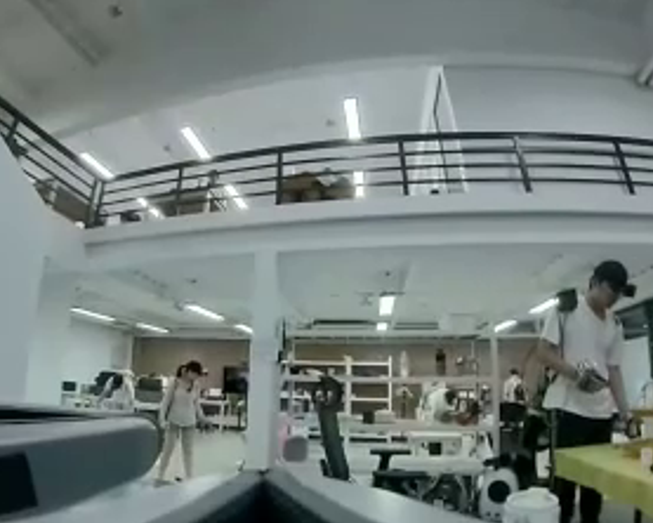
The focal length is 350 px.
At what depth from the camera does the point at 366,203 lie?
341.7 centimetres

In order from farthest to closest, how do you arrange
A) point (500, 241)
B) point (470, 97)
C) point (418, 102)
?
point (418, 102) > point (470, 97) > point (500, 241)

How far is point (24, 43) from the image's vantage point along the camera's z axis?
3.810 meters

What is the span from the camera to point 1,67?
13.180 feet

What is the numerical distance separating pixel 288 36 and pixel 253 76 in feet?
2.287

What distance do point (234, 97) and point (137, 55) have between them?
5.840 feet

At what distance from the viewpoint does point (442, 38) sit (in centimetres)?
423.6

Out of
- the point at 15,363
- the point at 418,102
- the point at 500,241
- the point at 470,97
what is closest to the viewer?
the point at 15,363

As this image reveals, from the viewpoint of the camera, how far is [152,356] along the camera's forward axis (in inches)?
255.73

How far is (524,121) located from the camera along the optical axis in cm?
397.2

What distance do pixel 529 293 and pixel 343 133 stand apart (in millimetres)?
4160

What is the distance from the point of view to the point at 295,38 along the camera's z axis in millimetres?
4266

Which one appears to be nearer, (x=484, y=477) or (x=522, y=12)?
(x=484, y=477)

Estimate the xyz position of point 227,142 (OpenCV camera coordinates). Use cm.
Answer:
(-188.1, -237.0, 667.4)

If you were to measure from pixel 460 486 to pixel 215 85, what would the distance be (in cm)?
540.3

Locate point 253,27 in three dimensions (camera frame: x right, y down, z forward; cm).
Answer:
(-84.7, -307.2, 417.7)

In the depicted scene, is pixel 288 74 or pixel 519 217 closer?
pixel 519 217

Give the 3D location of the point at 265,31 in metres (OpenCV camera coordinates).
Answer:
(-0.701, -3.006, 4.217)

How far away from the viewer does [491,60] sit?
422.5 centimetres

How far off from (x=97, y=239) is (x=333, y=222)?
279.4cm

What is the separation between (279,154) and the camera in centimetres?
399.5

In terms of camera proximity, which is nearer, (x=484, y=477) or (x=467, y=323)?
(x=484, y=477)

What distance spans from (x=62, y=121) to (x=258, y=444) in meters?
6.022
